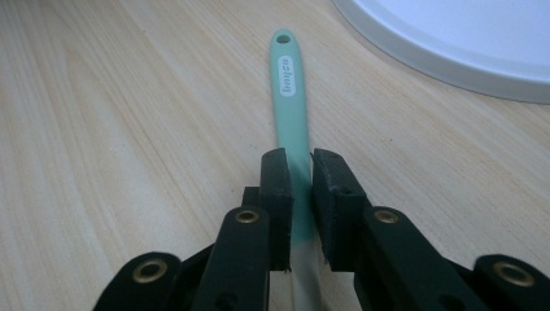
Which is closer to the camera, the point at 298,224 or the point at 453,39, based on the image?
the point at 298,224

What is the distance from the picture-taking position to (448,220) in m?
0.107

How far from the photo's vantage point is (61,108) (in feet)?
0.454

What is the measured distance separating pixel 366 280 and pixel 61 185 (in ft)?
0.415

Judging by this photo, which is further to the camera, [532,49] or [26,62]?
[26,62]

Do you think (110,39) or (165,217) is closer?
(165,217)

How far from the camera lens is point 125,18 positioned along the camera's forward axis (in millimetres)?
164

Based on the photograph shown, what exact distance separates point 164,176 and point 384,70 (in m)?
0.115

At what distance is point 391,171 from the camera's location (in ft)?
0.383

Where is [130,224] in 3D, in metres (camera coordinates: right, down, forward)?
(-0.057, 0.028, 0.112)

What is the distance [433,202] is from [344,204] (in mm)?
61

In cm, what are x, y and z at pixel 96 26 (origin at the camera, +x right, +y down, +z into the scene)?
(-10.3, -7.5, 16.2)

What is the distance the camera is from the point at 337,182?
74 mm

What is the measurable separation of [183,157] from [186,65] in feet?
0.175

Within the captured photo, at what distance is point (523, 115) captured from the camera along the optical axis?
125mm

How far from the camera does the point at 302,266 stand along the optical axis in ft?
0.306

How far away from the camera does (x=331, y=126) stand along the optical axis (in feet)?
0.417
